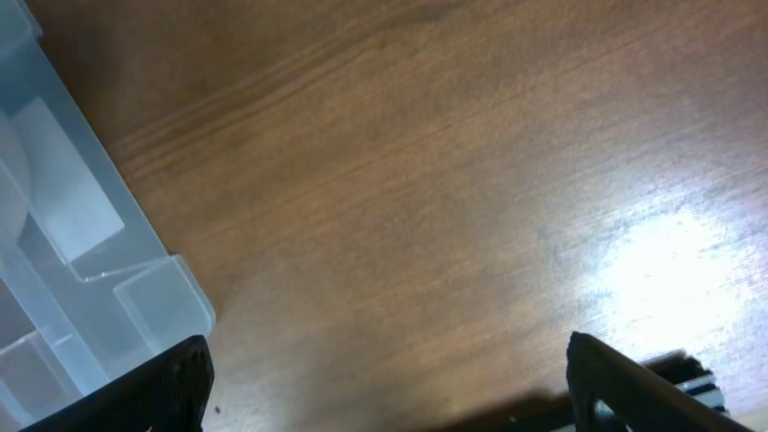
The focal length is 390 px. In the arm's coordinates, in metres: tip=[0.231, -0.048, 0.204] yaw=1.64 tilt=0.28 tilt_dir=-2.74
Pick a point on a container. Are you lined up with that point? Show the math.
Container: pixel (72, 276)
Spot straight below the gripper: (408, 216)
Offset right in the image ≈ -0.298 m
Offset up in the image ≈ -0.060 m
Image right, in the arm's axes = (cos(yaw), sin(yaw)) = (cos(1.64), sin(1.64)) = (-0.069, 0.998)
Image up, in the arm's axes = (-sin(yaw), cos(yaw)) = (-0.998, -0.069)
Move = offset right * image right + offset up * image up = -0.298 * (-0.069, 0.998) + (-0.060) * (-0.998, -0.069) = (0.080, -0.293) m
Goal = tip + move = (0.231, -0.048) + (0.080, -0.293) = (0.311, -0.341) m
Distance to move = sqrt(0.080^2 + (-0.293)^2) = 0.304 m
Lined up (within 0.02 m)? 0.304 >= 0.02, so no
